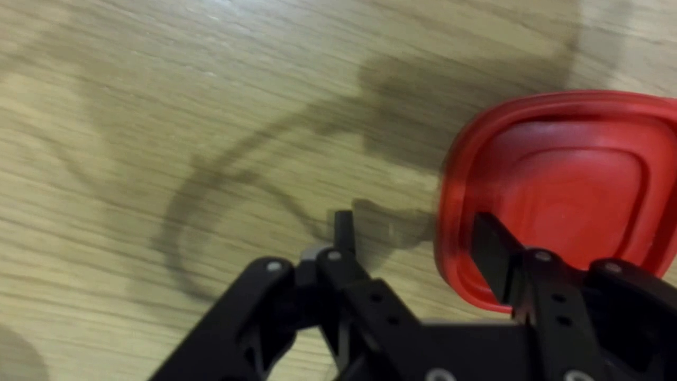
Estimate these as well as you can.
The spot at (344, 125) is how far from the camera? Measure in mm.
175

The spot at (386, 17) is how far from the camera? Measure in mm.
156

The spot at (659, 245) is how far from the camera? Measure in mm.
188

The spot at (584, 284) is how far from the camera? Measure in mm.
119

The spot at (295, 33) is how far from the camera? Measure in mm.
160

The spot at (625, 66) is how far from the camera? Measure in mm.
161

